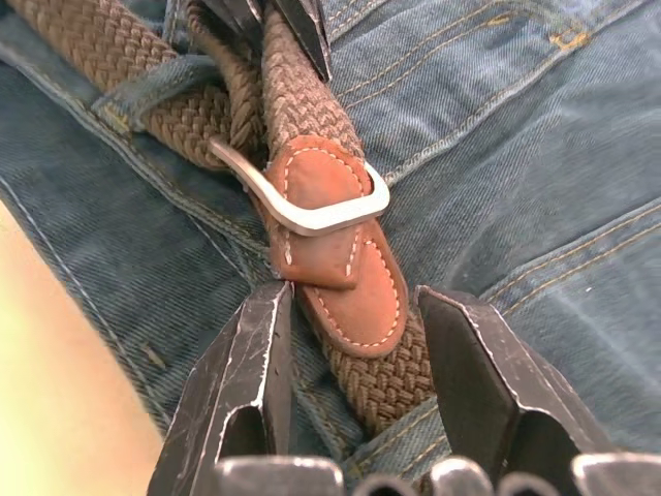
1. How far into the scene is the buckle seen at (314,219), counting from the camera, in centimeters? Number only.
10.1
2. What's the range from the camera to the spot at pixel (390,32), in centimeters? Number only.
16.2
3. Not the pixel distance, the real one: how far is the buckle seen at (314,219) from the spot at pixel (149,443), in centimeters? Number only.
7.4
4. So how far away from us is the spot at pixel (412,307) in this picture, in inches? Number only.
4.6
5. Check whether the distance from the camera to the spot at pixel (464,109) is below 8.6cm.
No.
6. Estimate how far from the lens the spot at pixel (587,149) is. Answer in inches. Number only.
6.1
